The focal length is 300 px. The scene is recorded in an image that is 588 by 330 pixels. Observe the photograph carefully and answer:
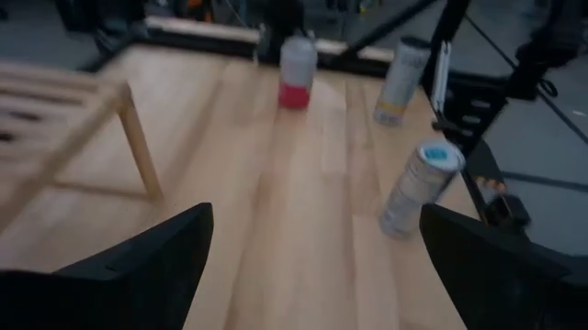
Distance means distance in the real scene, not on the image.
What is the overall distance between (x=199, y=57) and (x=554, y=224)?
2.06 meters

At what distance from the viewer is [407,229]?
39.0 centimetres

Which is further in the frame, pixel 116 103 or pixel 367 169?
pixel 367 169

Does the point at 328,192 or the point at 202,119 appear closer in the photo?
the point at 328,192

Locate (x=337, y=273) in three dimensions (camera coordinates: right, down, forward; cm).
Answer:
(5.0, 12.8, 35.8)

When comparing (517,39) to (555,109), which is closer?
(555,109)

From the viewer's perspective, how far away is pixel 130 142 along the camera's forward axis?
1.101 feet

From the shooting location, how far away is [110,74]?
0.62m

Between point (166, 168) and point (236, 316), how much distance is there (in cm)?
24.6

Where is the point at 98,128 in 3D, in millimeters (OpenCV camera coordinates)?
(-174, -34, 260)

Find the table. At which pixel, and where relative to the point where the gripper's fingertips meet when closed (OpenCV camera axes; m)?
[312,257], offset (0.011, 0.093, 0.261)

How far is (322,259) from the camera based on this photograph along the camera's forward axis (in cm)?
36.9

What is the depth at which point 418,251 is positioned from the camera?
0.39 m

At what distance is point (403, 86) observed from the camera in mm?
538

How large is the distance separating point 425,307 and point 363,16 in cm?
421.6

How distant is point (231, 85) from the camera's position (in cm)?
63.9

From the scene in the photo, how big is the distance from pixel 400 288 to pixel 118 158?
1.436 feet

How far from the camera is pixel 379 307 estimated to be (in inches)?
13.17
